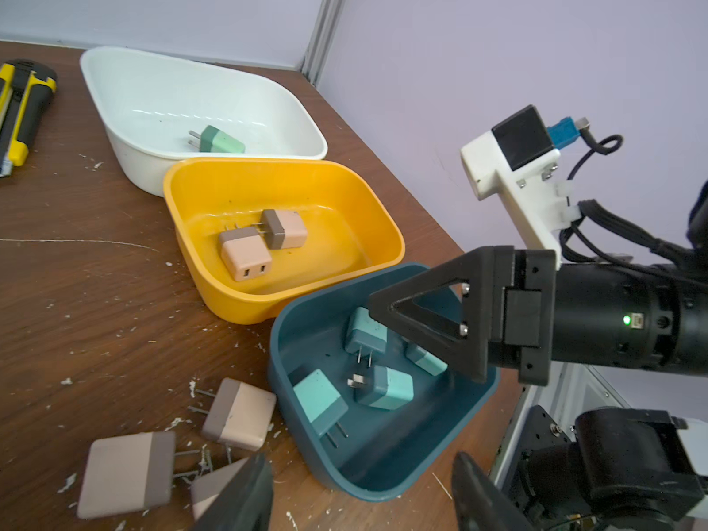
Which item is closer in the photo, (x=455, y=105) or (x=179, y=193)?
(x=179, y=193)

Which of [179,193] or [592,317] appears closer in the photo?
[592,317]

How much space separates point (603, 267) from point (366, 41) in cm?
62.1

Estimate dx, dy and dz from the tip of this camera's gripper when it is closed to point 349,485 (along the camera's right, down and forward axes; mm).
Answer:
(-4, 79, 97)

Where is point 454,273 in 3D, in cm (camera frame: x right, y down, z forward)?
(5.5, 0.5, 16.3)

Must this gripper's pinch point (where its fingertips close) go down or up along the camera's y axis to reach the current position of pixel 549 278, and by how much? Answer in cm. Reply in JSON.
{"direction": "up", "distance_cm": 5.1}

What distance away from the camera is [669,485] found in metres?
0.218

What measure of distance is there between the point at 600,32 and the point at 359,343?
496 mm

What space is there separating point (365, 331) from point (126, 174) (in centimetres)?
28.7

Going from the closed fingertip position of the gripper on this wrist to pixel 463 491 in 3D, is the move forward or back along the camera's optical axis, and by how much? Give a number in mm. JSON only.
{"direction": "back", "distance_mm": 17}

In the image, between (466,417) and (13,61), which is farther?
(13,61)

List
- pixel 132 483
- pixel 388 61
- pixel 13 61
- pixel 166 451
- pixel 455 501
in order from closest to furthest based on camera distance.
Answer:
pixel 455 501, pixel 132 483, pixel 166 451, pixel 13 61, pixel 388 61

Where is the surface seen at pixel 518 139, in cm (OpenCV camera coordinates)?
(9.8, -6.9, 18.3)

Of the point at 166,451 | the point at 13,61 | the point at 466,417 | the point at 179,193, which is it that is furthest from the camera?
the point at 13,61

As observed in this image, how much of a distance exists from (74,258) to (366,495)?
297 mm

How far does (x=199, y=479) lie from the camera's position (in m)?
0.206

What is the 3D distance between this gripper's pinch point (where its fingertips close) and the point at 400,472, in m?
0.163

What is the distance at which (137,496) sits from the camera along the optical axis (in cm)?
17.1

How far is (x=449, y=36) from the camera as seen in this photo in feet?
1.726

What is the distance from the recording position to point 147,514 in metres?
0.186

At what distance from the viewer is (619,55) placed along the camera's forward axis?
409 mm

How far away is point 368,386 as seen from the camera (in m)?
0.274

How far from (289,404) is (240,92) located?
1.371ft

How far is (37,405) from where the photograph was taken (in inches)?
7.69

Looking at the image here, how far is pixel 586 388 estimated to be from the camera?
47.9 cm

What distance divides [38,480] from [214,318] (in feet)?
0.472

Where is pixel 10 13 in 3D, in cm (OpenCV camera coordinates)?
(-39.9, -27.3, 37.6)
